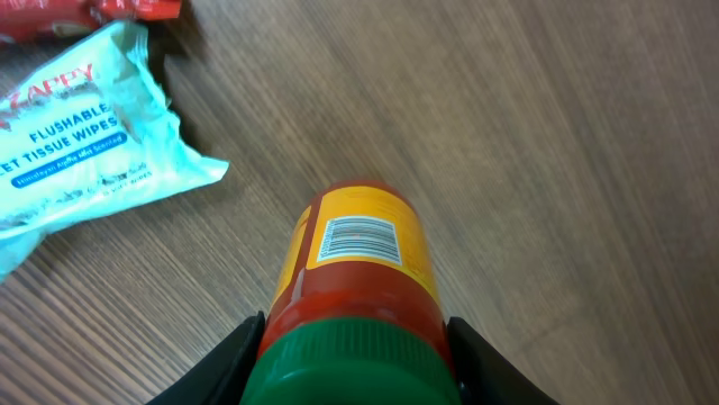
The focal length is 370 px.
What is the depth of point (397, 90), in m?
0.20
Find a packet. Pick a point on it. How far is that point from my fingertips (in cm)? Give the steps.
Where the fingertips would meet: pixel (355, 335), depth ≈ 9.5 cm
Packet: pixel (98, 158), depth ≈ 15.1 cm
Ahead = object depth - fingertip depth = 15.1 - 9.5 = 5.6 cm
Right of the fingertips ≈ -10.8 cm
Down from the fingertips ≈ -5.3 cm
Straight-line distance = sqrt(ahead^2 + right^2 + down^2) = sqrt(5.6^2 + (-10.8)^2 + (-5.3)^2) = 13.3 cm
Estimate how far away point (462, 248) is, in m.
0.23
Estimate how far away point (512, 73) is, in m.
0.21
